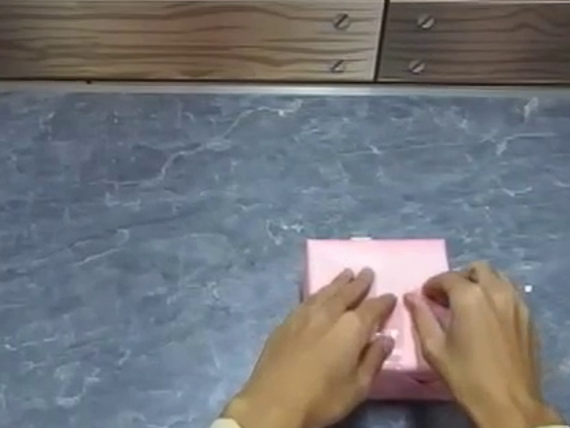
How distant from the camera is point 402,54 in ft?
2.868

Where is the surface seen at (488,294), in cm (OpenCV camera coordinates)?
(14.6, 5.8, 54.6)

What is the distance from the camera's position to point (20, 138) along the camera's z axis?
0.819 m

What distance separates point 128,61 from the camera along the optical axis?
0.882m

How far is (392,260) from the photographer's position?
651 millimetres

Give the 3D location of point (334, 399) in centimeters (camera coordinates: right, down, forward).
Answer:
(3.3, 12.7, 51.6)

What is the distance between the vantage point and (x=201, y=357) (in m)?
0.662

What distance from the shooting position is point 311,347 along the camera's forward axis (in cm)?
52.9

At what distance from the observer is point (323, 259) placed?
649 millimetres

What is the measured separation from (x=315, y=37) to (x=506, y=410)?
48.7 cm

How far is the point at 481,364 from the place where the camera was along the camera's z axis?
0.529 metres

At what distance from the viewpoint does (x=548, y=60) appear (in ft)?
2.860

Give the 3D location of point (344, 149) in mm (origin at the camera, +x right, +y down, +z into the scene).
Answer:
(65, -70, 814)
